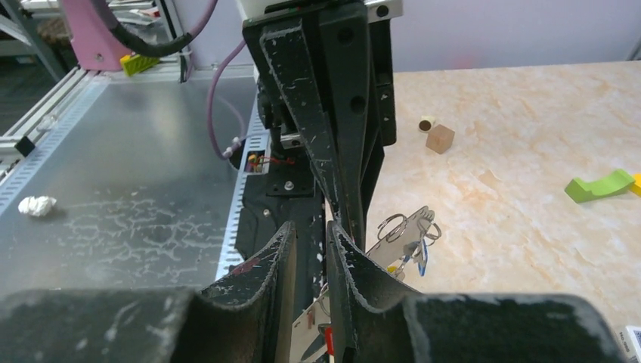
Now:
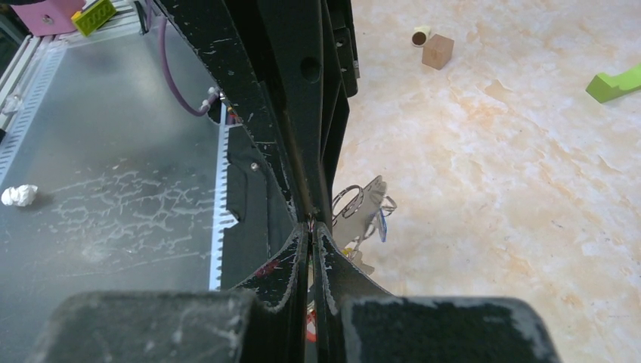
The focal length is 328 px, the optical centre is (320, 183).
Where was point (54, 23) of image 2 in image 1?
[103, 61]
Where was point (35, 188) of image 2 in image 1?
[54, 201]
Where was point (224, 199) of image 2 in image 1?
[233, 238]
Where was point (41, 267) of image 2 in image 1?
[41, 277]
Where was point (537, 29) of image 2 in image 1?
[525, 134]
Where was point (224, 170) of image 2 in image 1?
[237, 212]
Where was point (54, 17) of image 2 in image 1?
[104, 56]
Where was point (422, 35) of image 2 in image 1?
[428, 123]
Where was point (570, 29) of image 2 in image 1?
[551, 138]
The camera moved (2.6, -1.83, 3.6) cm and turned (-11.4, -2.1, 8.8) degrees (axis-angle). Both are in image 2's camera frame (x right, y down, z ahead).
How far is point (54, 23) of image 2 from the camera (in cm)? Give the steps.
Match in image 1: (103, 61)
Lens distortion: small
Without the rotation = (103, 61) rotated by (11.4, 2.1, -8.8) degrees = (80, 22)
Shift in x = 80 − 54 = 26 px
Pixels from centre = 80 − 320 = -240 px
Depth = (focal length × move right − pixels from centre × move ahead) ÷ shift = (328 × 2.6 − (-240) × 3.6) ÷ 26 = (852.8 − (-864)) ÷ 26 = 1716.8 ÷ 26 = 66.0 cm
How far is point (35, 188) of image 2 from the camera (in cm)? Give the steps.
Match in image 1: (54, 201)
Lens distortion: small
Without the rotation = (54, 201) rotated by (11.4, 2.1, -8.8) degrees = (75, 175)
Shift in x = 75 − 35 = 40 px
Pixels from centre = 75 − 320 = -245 px
Depth = (focal length × move right − pixels from centre × move ahead) ÷ shift = (328 × 2.6 − (-245) × 3.6) ÷ 40 = (852.8 − (-882)) ÷ 40 = 1734.8 ÷ 40 = 43.4 cm
